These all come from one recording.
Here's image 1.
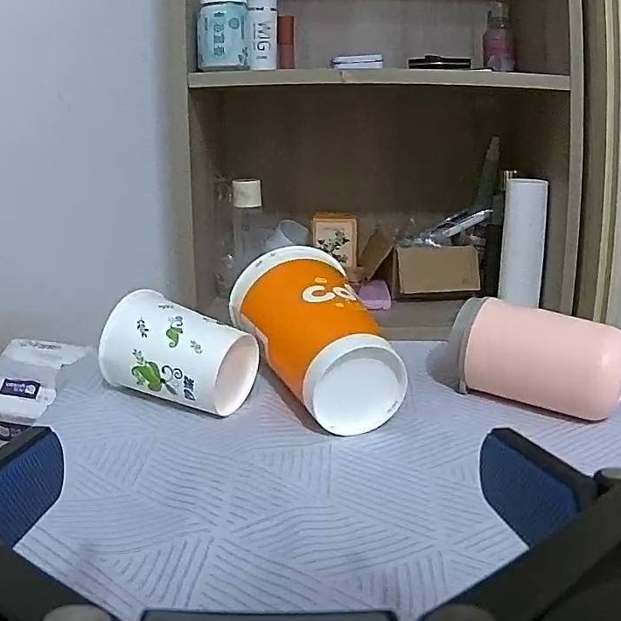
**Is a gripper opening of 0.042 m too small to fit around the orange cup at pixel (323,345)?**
yep

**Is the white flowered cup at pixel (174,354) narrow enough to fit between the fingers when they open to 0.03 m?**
nope

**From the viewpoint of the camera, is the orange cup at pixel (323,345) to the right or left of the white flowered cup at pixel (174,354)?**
right

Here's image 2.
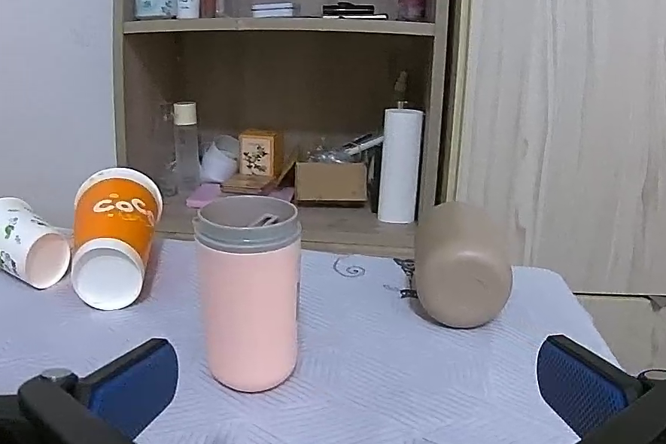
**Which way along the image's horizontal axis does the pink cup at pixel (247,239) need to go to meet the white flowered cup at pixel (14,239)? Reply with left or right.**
left

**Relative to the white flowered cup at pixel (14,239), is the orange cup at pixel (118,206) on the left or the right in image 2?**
right

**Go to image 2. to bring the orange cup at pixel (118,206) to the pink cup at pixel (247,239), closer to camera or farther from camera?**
closer

